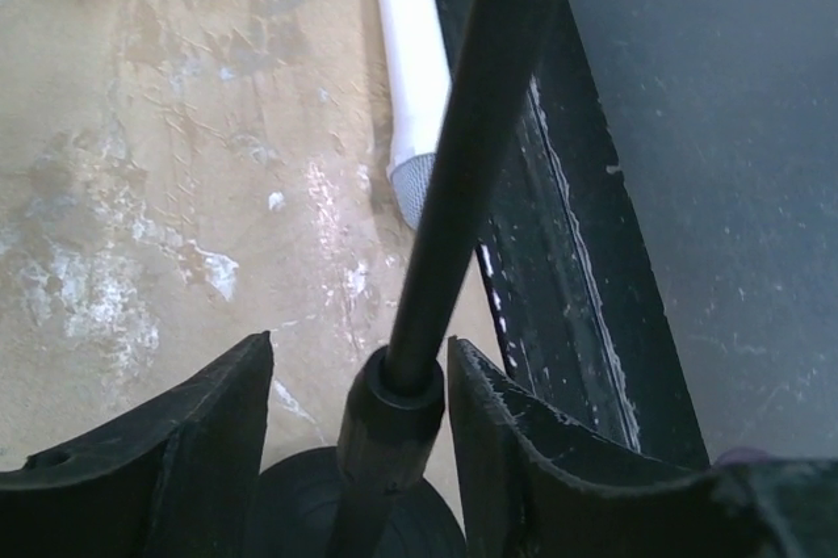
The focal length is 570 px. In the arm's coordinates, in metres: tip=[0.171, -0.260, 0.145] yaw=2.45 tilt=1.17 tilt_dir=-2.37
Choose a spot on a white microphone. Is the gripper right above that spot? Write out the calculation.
White microphone: pixel (417, 67)
Going straight down, the gripper lands at: (359, 352)
Error right in the image ~ 0.051 m
Error up in the image ~ 0.172 m
Image right, in the arm's axes = (cos(yaw), sin(yaw)) = (cos(2.45), sin(2.45)) = (-0.770, 0.638)
Image up, in the arm's axes = (-sin(yaw), cos(yaw)) = (-0.638, -0.770)
Move = error right * image right + error up * image up = 0.051 * (-0.770, 0.638) + 0.172 * (-0.638, -0.770) = (-0.149, -0.100) m
Target = tip + move = (0.171, -0.260) + (-0.149, -0.100) = (0.022, -0.360) m
Length of the move = sqrt((-0.149)**2 + (-0.100)**2) = 0.179 m
Lined up (within 0.02 m)? 0.179 >= 0.02, so no
